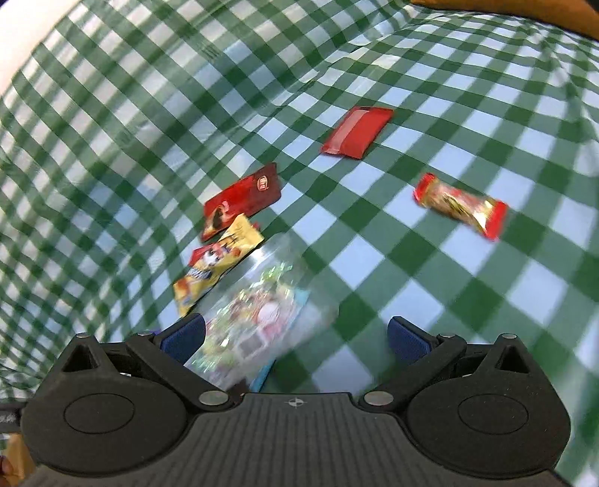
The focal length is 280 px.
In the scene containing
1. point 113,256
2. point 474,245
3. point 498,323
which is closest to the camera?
point 498,323

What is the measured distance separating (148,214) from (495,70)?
1.620 ft

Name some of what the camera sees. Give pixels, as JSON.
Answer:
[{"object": "small red packet", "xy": [358, 131]}, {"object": "red-gold bar", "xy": [461, 204]}, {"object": "clear candy bag", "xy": [262, 318]}]

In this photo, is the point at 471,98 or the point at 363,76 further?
the point at 363,76

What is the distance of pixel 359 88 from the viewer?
0.301 m

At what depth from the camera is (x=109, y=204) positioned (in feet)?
1.110

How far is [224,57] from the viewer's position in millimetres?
299

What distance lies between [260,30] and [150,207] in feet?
0.967

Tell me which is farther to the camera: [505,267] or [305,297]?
[305,297]

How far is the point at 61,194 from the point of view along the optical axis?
299mm

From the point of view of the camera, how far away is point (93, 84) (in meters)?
0.259

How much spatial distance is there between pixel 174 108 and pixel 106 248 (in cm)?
23.1

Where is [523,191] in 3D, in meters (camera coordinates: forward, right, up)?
(0.148, 0.160, 0.044)

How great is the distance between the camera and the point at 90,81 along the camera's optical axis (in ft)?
0.837

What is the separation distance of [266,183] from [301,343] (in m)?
0.176

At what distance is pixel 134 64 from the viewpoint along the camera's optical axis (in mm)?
267

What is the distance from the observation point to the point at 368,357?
0.530 ft

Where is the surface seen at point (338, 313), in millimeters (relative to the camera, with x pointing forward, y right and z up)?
(187, 27, -40)
